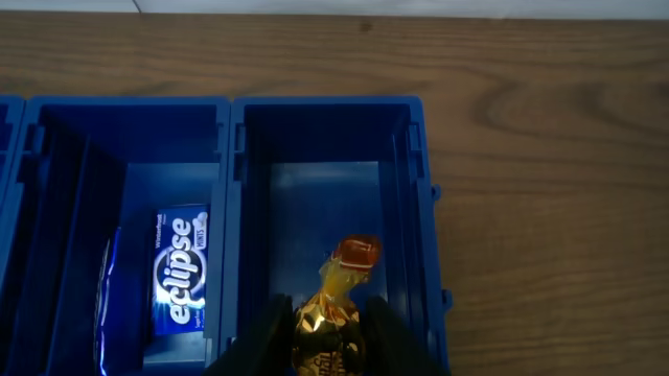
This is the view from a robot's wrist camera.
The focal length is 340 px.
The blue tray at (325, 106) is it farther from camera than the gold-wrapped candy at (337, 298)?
Yes

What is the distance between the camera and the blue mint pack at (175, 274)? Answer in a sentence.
Seen from the camera, the blue mint pack at (175, 274) lies at a depth of 20.0 cm.

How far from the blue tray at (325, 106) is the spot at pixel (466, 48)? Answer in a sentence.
The real-world distance between the spot at pixel (466, 48) and the blue tray at (325, 106) is approximately 18.3 cm.

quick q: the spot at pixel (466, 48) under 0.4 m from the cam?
Yes

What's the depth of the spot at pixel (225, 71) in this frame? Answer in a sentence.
The camera sees the spot at pixel (225, 71) at a depth of 27.2 cm.

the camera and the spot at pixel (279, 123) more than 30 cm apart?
No

